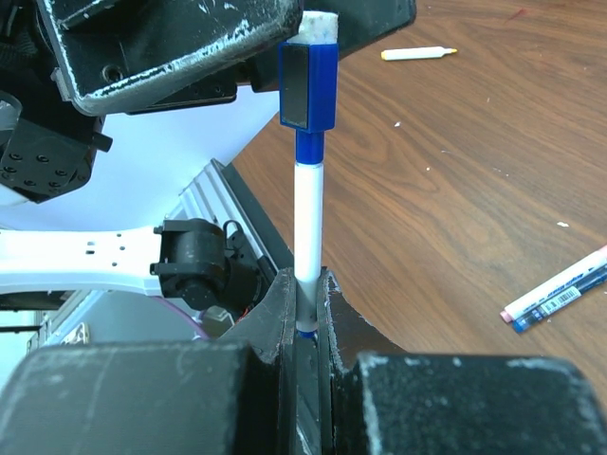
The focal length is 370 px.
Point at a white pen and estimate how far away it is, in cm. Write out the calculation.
Pixel: (415, 52)
Edge pixels: (381, 55), (456, 51)
Span in pixels = sqrt((456 - 381)^2 + (55 - 51)^2) = 75 px
Real span ≈ 10.7 cm
Depth = focal length * real span / span in pixels = 370 * 10.7 / 75 = 52.8 cm
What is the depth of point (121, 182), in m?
0.64
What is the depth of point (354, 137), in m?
0.52
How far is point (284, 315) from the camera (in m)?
0.10
